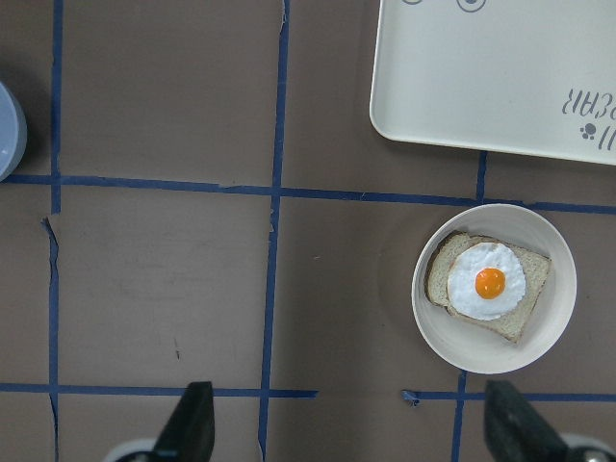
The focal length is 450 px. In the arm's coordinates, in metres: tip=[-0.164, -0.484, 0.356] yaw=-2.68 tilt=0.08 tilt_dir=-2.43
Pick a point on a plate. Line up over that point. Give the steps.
Plate: pixel (472, 346)
Going straight down, the gripper lands at: (296, 256)
Gap right in the picture: about 0.209 m
Gap up in the picture: about -0.115 m
Picture right, in the arm's axes = (cos(yaw), sin(yaw)) = (cos(-2.68), sin(-2.68)) = (-0.895, -0.445)
Picture up, in the arm's axes = (-sin(yaw), cos(yaw)) = (0.445, -0.895)
Move = gap right * picture right + gap up * picture up = 0.209 * (-0.895, -0.445) + (-0.115) * (0.445, -0.895) = (-0.238, 0.010) m
New position = tip + move = (-0.164, -0.484) + (-0.238, 0.010) = (-0.402, -0.474) m
Distance to move = sqrt((-0.238)^2 + 0.010^2) = 0.238 m
Lined up already (within 0.02 m)? 0.238 >= 0.02, so no
